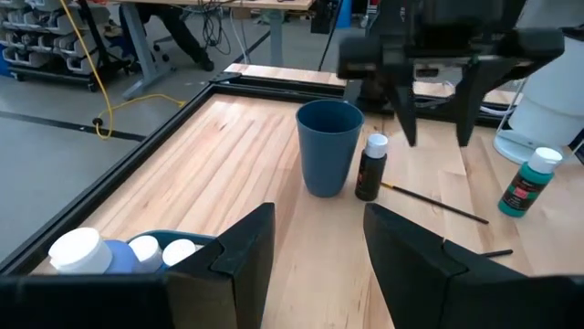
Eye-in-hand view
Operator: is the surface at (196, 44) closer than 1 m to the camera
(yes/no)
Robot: No
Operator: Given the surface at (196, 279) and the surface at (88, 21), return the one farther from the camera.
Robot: surface at (88, 21)
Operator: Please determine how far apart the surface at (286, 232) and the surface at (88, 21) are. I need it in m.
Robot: 2.90
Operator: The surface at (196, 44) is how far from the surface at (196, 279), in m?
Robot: 3.14
